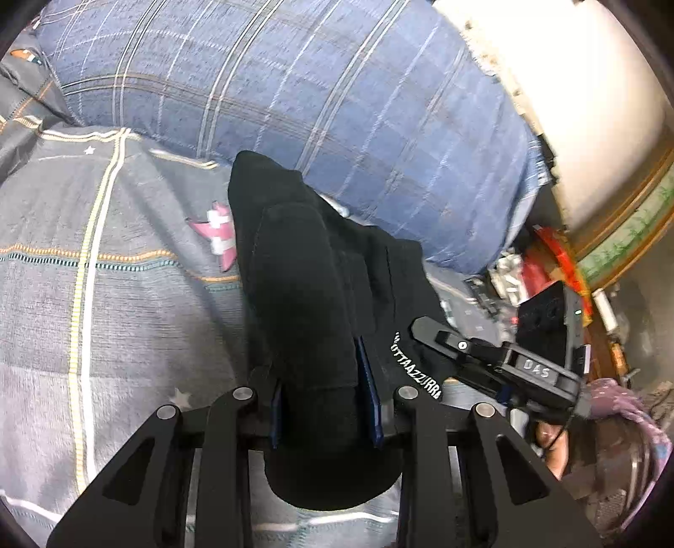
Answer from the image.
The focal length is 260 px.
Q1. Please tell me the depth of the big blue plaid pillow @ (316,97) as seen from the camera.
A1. 303 mm

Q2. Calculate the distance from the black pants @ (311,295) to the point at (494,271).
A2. 760 mm

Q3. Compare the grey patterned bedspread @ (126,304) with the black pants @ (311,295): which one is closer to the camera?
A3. the black pants

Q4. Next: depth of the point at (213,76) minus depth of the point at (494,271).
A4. -421 mm

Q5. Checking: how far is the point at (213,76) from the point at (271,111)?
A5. 99 mm

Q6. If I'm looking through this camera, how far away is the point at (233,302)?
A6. 212 mm

